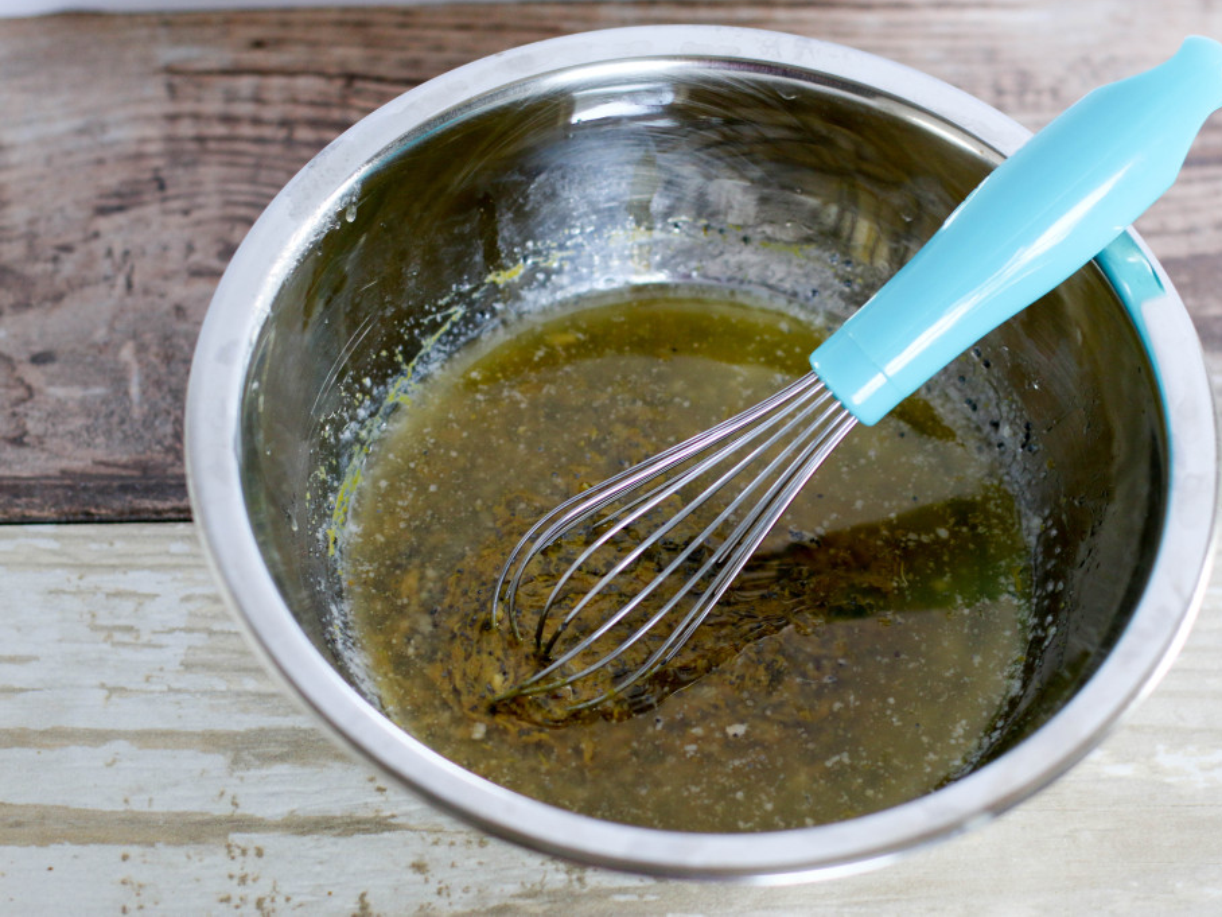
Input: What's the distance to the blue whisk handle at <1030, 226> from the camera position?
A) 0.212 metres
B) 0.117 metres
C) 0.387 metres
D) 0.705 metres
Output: C)
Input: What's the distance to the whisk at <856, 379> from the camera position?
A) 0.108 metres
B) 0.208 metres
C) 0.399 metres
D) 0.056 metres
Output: C)
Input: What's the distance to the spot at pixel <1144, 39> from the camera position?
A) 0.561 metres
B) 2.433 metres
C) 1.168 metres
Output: A)
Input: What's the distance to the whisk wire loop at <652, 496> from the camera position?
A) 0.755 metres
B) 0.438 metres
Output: B)
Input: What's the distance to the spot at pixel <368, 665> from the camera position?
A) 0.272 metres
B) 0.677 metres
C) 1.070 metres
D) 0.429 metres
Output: D)
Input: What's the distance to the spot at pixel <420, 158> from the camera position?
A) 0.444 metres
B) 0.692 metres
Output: A)
